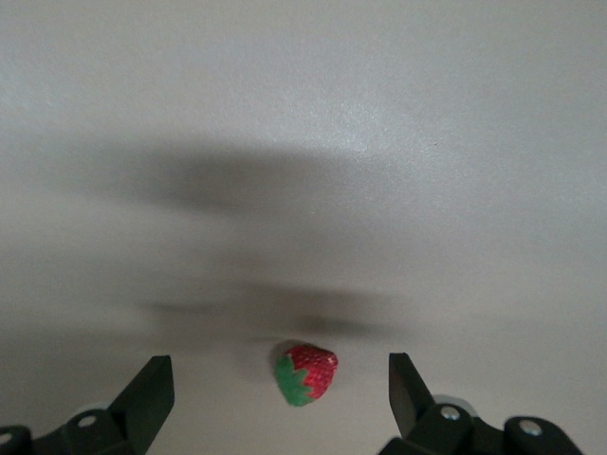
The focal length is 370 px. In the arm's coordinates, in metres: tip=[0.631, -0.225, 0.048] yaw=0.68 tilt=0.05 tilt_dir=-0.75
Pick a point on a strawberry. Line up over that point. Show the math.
Strawberry: at (304, 372)
Going straight down, the gripper lands at: (285, 315)
Gap right in the picture ≈ 0.011 m
Gap up in the picture ≈ -0.024 m
Picture right, in the arm's axes = (cos(yaw), sin(yaw)) = (cos(0.68), sin(0.68)) = (0.778, 0.629)
Picture up, in the arm's axes = (-sin(yaw), cos(yaw)) = (-0.629, 0.778)
Move = gap right * picture right + gap up * picture up = 0.011 * (0.778, 0.629) + (-0.024) * (-0.629, 0.778) = (0.024, -0.012) m
New position = tip + move = (0.631, -0.225) + (0.024, -0.012) = (0.655, -0.237) m
Length of the move = sqrt(0.024^2 + (-0.012)^2) = 0.027 m
Lined up to begin with (within 0.02 m)? 0.027 >= 0.02, so no
